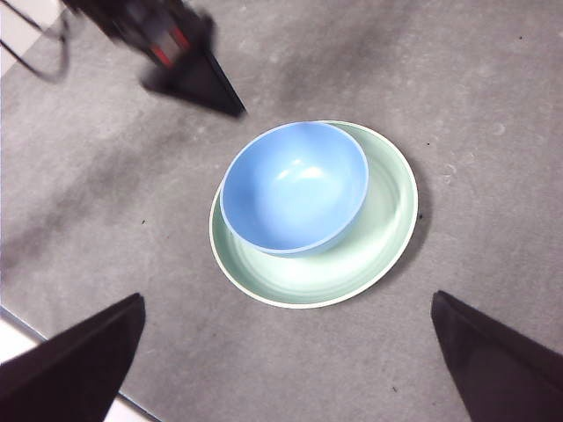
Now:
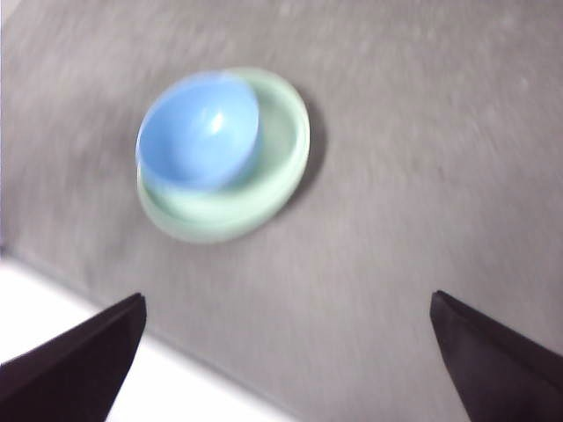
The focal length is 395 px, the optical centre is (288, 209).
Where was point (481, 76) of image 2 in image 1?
[458, 123]
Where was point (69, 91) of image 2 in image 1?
[64, 132]
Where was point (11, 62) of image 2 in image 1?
[12, 104]
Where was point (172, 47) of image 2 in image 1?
hidden
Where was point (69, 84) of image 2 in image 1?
[64, 126]
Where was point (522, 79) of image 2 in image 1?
[498, 126]
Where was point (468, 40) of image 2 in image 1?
[445, 90]
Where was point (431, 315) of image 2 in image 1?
on the gripper
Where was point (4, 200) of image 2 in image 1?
out of view
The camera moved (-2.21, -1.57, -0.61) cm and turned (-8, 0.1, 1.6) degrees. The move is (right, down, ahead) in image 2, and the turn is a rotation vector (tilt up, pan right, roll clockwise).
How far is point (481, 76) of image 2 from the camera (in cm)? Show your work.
In image 1: (458, 123)
Lens distortion: small
With the camera's turn undone = (458, 123) rotated by (8, -0.1, -1.6) degrees = (461, 58)
Parallax in x = 461 - 481 = -20 px
Pixels from centre = 461 - 288 = 173 px
Depth = (focal length * move right - pixels from centre * move ahead) / parallax = (395 * (-2.21) - 173 * (-0.61)) / (-20) = (-872.95 - (-105.53)) / (-20) = -767.42 / (-20) = 38.4 cm
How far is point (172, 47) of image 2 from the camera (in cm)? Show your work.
In image 1: hidden, so can't triangulate
Depth ≈ 53.5 cm
